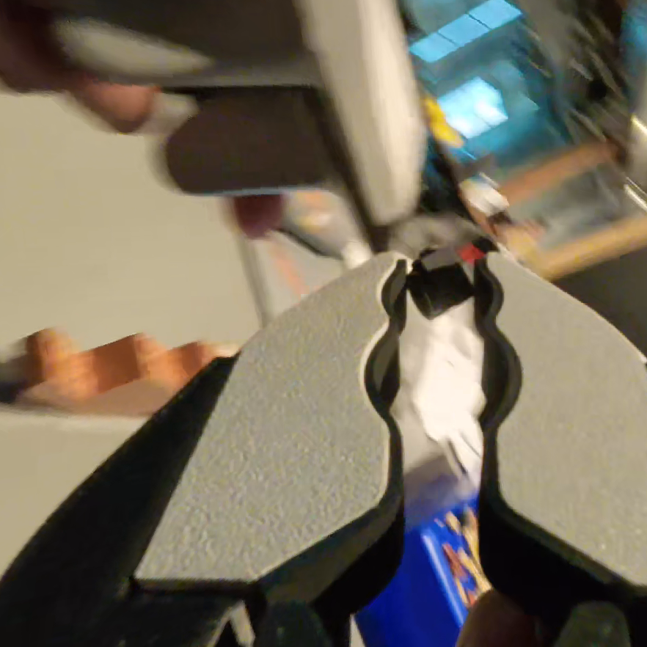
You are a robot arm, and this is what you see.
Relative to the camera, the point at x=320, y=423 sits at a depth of 9 cm.
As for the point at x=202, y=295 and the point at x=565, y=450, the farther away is the point at x=202, y=295.
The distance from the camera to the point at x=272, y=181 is 16 cm.
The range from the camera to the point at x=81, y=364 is 21 cm.
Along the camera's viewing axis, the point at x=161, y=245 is 32 cm out.
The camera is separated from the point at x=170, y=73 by 12 cm.
